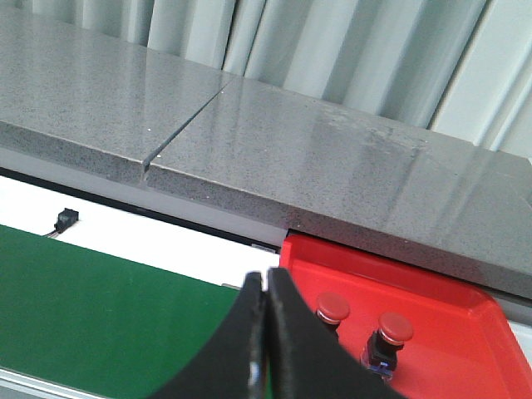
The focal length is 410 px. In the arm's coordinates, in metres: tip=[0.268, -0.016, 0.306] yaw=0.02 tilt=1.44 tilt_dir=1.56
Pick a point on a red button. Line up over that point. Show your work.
Red button: pixel (333, 305)
Where the gripper would land: below the picture
Error right in the picture ~ 0.118 m
Error up in the picture ~ 0.251 m
Picture right, in the arm's axes = (cos(yaw), sin(yaw)) = (cos(0.02), sin(0.02)) = (1.000, 0.020)
Picture up, in the arm's axes = (-sin(yaw), cos(yaw)) = (-0.020, 1.000)
Move = error right * picture right + error up * picture up = 0.118 * (1.000, 0.020) + 0.251 * (-0.020, 1.000) = (0.113, 0.253) m
Target = tip + move = (0.268, -0.016) + (0.113, 0.253) = (0.381, 0.237) m
Distance to move = sqrt(0.113**2 + 0.253**2) = 0.277 m
Lined up before moving (within 0.02 m)? 0.277 >= 0.02, so no
